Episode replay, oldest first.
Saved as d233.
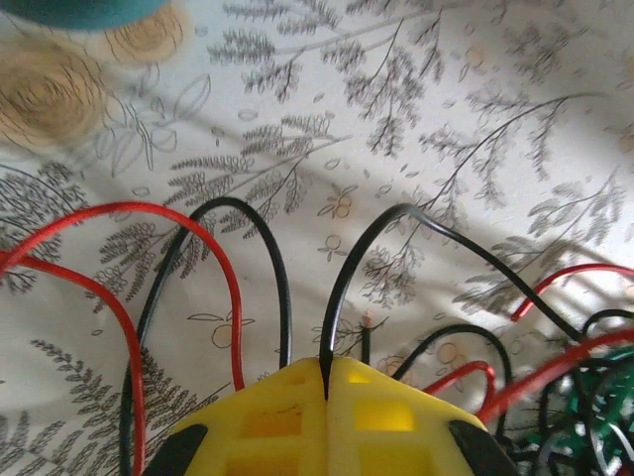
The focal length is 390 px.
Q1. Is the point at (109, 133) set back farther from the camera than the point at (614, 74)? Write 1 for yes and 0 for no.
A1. 0

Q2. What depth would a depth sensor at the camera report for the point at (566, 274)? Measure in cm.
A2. Estimated at 17.1 cm.

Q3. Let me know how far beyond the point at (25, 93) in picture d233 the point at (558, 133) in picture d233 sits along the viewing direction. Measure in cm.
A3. The gap is 5.1 cm.

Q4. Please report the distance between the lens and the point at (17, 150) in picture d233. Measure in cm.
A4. 12.6 cm, roughly.

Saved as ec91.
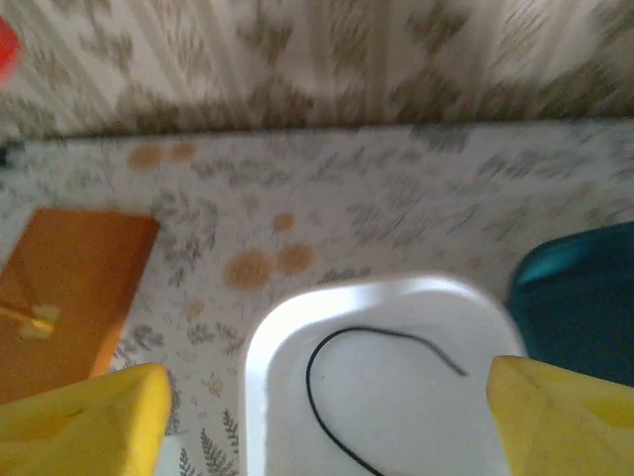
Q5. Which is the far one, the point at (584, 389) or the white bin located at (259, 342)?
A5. That's the white bin located at (259, 342).

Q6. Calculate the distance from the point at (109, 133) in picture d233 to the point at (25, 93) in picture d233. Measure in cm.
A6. 2.9 cm

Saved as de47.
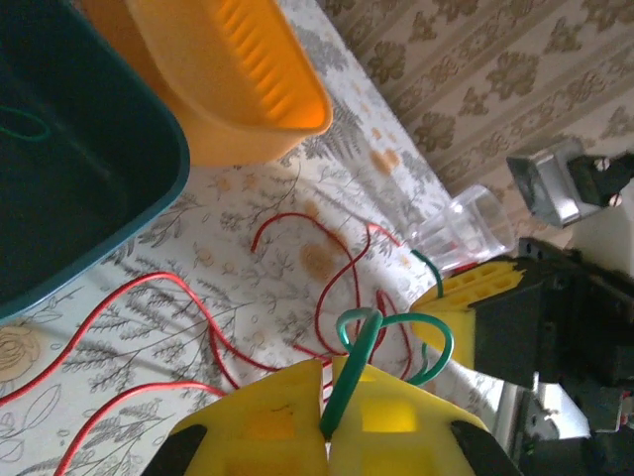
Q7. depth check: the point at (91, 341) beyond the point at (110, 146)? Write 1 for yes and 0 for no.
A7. 0

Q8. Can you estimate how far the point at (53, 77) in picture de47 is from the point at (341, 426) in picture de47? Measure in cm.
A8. My estimate is 25.6 cm.

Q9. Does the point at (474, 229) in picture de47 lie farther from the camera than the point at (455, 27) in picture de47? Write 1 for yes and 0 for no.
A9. 0

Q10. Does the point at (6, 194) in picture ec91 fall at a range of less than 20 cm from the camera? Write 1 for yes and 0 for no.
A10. 0

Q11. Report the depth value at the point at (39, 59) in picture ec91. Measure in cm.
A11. 35.3 cm, roughly.

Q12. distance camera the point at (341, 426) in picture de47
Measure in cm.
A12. Its depth is about 6.3 cm.

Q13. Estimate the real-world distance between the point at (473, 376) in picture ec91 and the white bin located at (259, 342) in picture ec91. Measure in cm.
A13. Roughly 14.8 cm.

